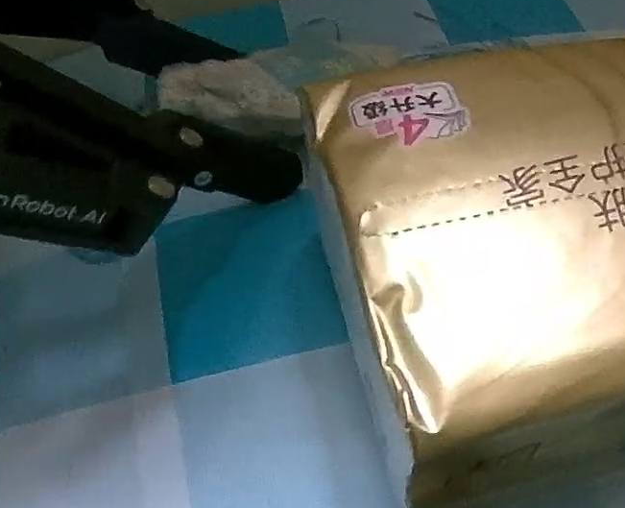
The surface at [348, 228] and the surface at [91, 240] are 5.5 cm apart.
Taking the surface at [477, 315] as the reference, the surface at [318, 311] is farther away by 7.1 cm.
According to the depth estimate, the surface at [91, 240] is 14.9 cm from the camera.
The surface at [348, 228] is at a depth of 13.9 cm.
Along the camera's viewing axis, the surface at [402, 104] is 15.3 cm out.
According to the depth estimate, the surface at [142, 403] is 18.4 cm from the camera.
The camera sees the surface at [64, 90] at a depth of 15.1 cm.
